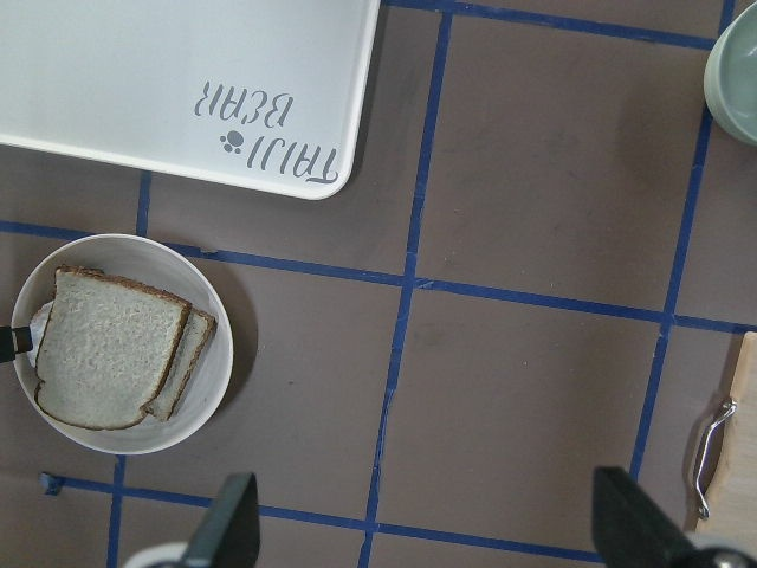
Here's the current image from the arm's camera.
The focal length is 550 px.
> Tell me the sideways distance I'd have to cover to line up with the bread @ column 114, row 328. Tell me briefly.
That's 24 cm to the left.
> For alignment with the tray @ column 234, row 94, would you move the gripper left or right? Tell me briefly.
It's left for the tray @ column 234, row 94.
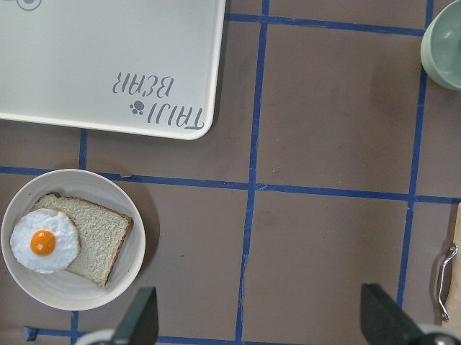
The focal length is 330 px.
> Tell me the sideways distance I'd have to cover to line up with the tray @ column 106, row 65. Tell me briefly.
That's 19 cm to the left.
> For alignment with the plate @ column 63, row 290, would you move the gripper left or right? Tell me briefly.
It's left for the plate @ column 63, row 290.
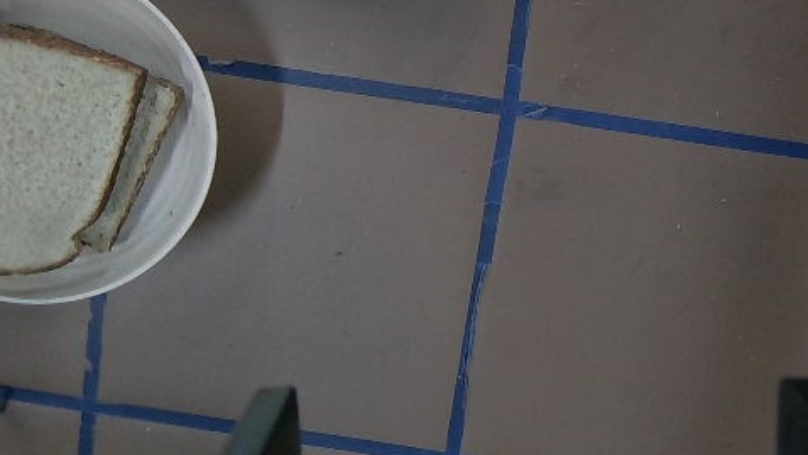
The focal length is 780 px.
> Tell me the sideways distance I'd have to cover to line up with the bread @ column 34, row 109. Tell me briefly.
That's 27 cm to the left.
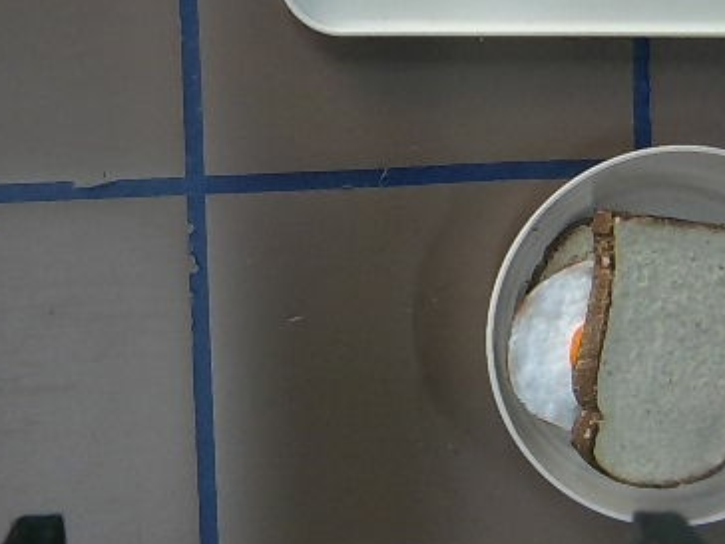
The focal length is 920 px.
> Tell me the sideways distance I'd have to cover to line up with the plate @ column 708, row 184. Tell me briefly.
That's 22 cm to the right.
